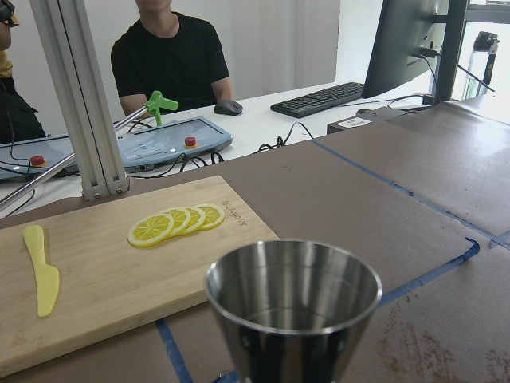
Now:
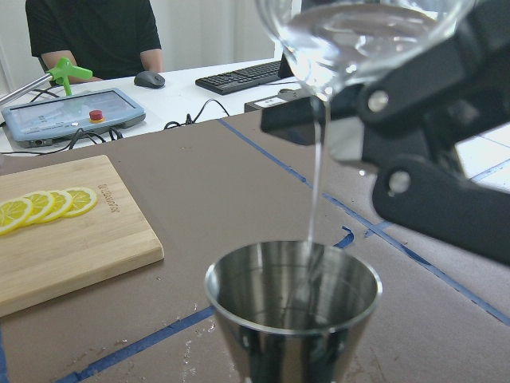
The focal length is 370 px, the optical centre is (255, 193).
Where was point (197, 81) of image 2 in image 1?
[272, 107]
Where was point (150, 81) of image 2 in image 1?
[229, 109]
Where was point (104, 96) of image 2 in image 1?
[192, 125]
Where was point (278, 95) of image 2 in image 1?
[357, 115]
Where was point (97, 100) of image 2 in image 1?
[186, 128]
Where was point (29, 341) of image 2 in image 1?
[196, 338]
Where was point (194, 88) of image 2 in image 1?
[270, 113]
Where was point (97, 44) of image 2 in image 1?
[178, 78]
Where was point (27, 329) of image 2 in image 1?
[191, 328]
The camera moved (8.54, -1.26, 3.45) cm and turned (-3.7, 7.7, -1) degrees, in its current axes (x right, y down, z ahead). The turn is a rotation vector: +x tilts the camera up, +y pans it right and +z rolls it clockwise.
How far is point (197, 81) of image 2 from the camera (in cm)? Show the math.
In image 1: (272, 107)
Lens distortion: small
With the camera's turn undone = (272, 107) rotated by (3.7, -7.7, 1) degrees = (224, 81)
Disparity in x = 224 - 197 = 27 px
Pixels from centre = 224 - 255 = -31 px
Depth = (focal length · move right - pixels from centre · move ahead) / disparity = (370 · 8.54 - (-31) · 3.45) / 27 = (3159.8 - (-106.95)) / 27 = 3266.75 / 27 = 121.0 cm
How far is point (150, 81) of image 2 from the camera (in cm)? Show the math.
In image 1: (229, 109)
Lens distortion: small
With the camera's turn undone = (229, 109) rotated by (3.7, -7.7, 1) degrees = (179, 81)
Disparity in x = 179 - 150 = 29 px
Pixels from centre = 179 - 255 = -76 px
Depth = (focal length · move right - pixels from centre · move ahead) / disparity = (370 · 8.54 - (-76) · 3.45) / 29 = (3159.8 - (-262.2)) / 29 = 3422 / 29 = 118.0 cm
